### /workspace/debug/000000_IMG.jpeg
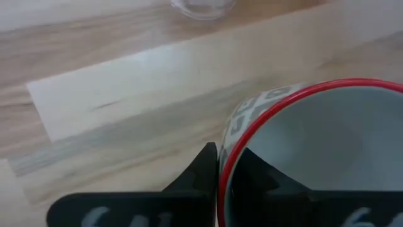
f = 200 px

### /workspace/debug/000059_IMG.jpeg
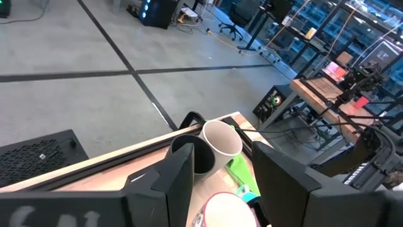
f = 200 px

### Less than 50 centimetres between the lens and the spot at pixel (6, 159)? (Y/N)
N

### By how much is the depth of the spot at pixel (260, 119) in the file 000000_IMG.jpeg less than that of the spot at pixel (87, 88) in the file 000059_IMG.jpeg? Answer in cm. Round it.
171 centimetres

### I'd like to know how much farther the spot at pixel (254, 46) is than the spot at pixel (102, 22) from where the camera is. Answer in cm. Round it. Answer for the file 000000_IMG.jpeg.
roughly 3 centimetres

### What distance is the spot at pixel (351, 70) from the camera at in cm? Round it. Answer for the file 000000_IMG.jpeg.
roughly 20 centimetres

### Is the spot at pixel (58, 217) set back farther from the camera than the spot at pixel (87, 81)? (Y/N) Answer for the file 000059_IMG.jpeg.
N

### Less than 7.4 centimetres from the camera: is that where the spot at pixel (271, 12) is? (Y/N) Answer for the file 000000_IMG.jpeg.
N

